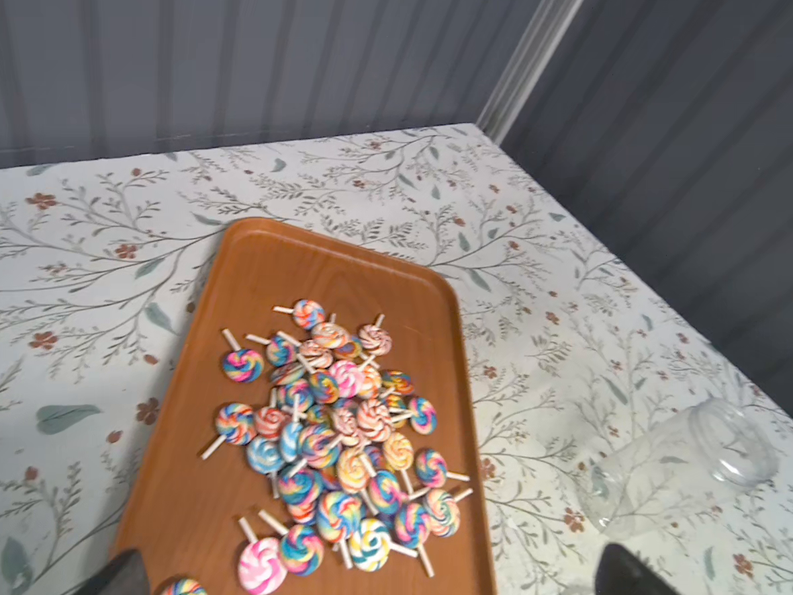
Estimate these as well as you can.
In the left-right direction, how far is the candies near (x=336, y=442) from the fingers?
Answer: 0.8 inches to the left
How far do the fingertips need to slide left or right to match up with the brown tray near (x=295, y=260)?
Answer: 2.5 inches to the left
how far in front of the tool tip is the candies near (x=336, y=442), along the approach
Answer: about 6.4 inches
What depth would a depth sensor at the camera report for the brown tray near (x=295, y=260)?
Answer: about 15.8 inches
